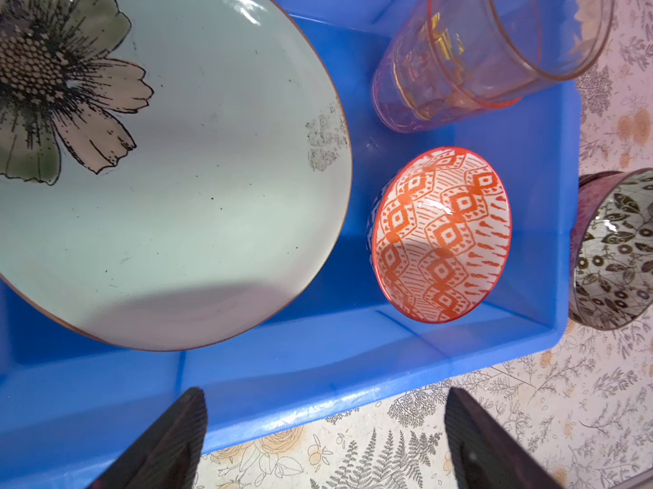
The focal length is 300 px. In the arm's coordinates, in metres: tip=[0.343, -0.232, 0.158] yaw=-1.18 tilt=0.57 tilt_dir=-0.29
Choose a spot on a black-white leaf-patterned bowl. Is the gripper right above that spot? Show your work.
Black-white leaf-patterned bowl: at (625, 256)
Spot straight below the gripper: (262, 312)
Offset right in the picture ≈ 0.311 m
Offset up in the picture ≈ 0.025 m
Picture right, in the arm's axes = (cos(yaw), sin(yaw)) = (cos(-1.18), sin(-1.18)) = (0.381, -0.925)
Picture up, in the arm's axes = (-sin(yaw), cos(yaw)) = (0.925, 0.381)
Move = offset right × picture right + offset up × picture up = 0.311 × (0.381, -0.925) + 0.025 × (0.925, 0.381) = (0.142, -0.278) m
New position = tip + move = (0.343, -0.232) + (0.142, -0.278) = (0.485, -0.510) m
Length of the move = √(0.142² + (-0.278)²) = 0.312 m
Lined up (within 0.02 m)? 0.312 ≥ 0.02, so no
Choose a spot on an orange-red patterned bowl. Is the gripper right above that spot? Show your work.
Orange-red patterned bowl: at (440, 237)
Spot straight below the gripper: (262, 312)
Offset right in the picture ≈ 0.159 m
Offset up in the picture ≈ 0.040 m
Picture right, in the arm's axes = (cos(yaw), sin(yaw)) = (cos(-1.18), sin(-1.18)) = (0.381, -0.925)
Picture up, in the arm's axes = (-sin(yaw), cos(yaw)) = (0.925, 0.381)
Move = offset right × picture right + offset up × picture up = 0.159 × (0.381, -0.925) + 0.040 × (0.925, 0.381) = (0.098, -0.132) m
New position = tip + move = (0.343, -0.232) + (0.098, -0.132) = (0.441, -0.364) m
Length of the move = √(0.098² + (-0.132)²) = 0.164 m
Lined up (within 0.02 m)? 0.164 ≥ 0.02, so no
